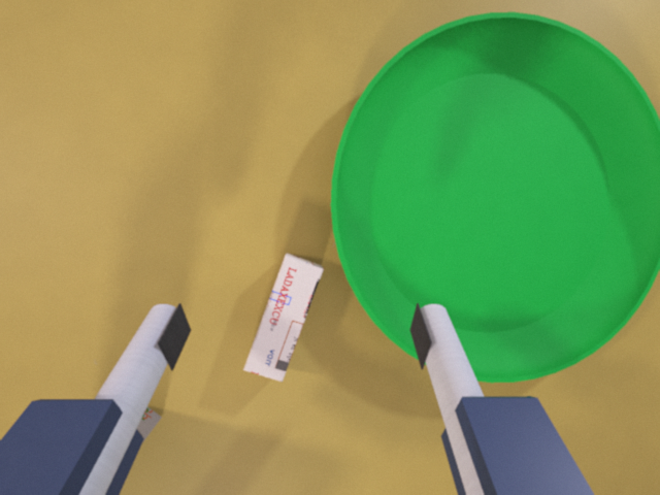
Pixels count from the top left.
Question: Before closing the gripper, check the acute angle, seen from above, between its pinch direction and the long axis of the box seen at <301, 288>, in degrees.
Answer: about 70°

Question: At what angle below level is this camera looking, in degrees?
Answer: about 83°

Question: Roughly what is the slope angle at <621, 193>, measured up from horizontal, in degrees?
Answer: about 23°

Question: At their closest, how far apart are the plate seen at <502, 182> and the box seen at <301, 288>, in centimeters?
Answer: about 1 cm

